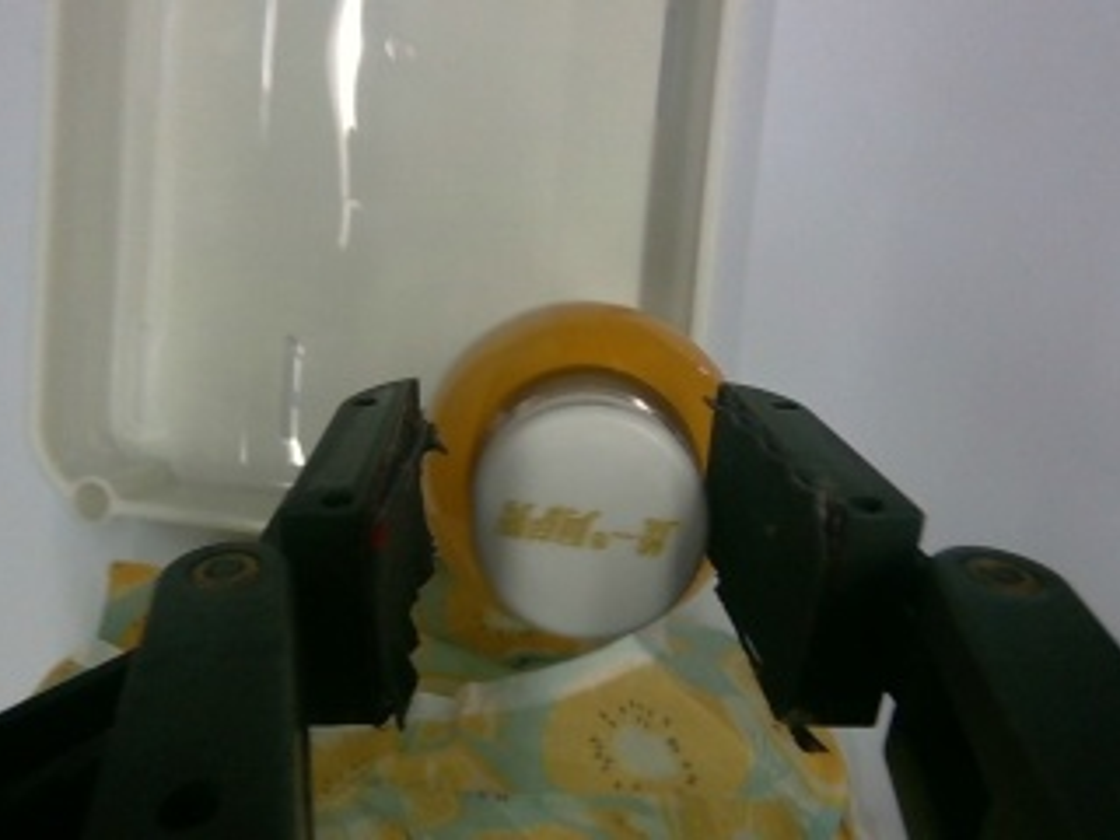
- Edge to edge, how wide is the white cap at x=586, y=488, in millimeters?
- 30 millimeters
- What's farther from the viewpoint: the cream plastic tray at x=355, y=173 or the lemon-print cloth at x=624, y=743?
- the cream plastic tray
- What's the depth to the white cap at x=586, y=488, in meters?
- 0.098 meters
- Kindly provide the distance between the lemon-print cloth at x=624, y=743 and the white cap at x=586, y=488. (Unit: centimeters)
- 11.1 centimeters
